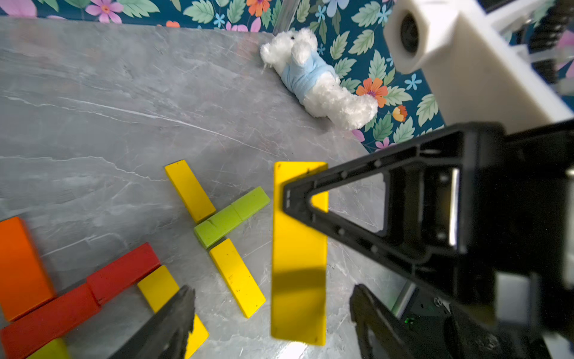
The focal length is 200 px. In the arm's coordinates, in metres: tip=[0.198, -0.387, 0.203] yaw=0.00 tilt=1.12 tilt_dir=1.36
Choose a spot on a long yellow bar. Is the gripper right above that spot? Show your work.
Long yellow bar: at (298, 248)
Spot straight below the gripper: (266, 298)
Offset right in the picture ≈ 0.011 m
Offset up in the picture ≈ 0.020 m
Picture right, in the arm's axes = (cos(yaw), sin(yaw)) = (cos(0.00), sin(0.00)) = (1.000, 0.000)
Picture up, in the arm's axes = (-sin(yaw), cos(yaw)) = (0.000, 1.000)
Move = offset right × picture right + offset up × picture up = 0.011 × (1.000, 0.000) + 0.020 × (0.000, 1.000) = (0.011, 0.020) m
Goal = tip + move = (0.198, -0.387) + (0.011, 0.020) = (0.209, -0.367) m
Length of the move = √(0.011² + 0.020²) = 0.023 m
Lined up (within 0.02 m)? 0.023 ≥ 0.02, so no
